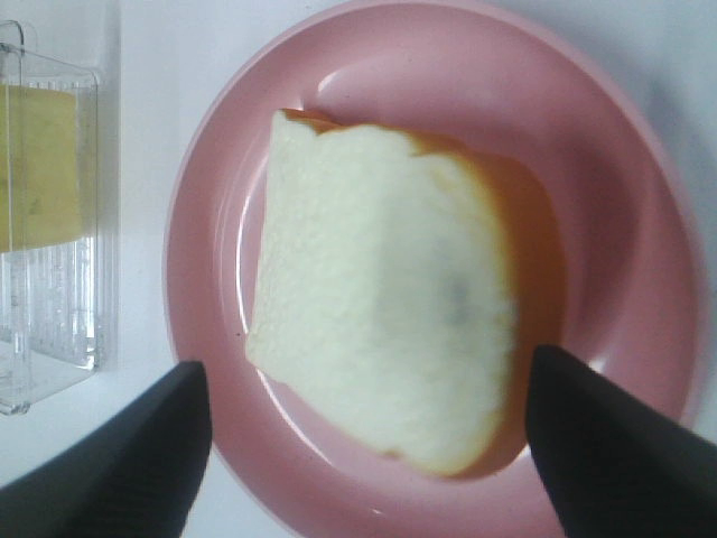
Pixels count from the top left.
> Relative to my fingertips, how far to the side is the pink plate at column 464, row 70, in inches? Format: JSON Positive means right.
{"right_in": 1.5}
> Q: Based on the wrist camera image, which vertical direction must the end effector shift to point directly at the pink plate at column 464, row 70? Format: JSON
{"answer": "up"}
> Along the gripper's forward direction, how far do the fingertips have left to the pink plate at column 464, row 70, in inches? Format: JSON
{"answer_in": 3.8}
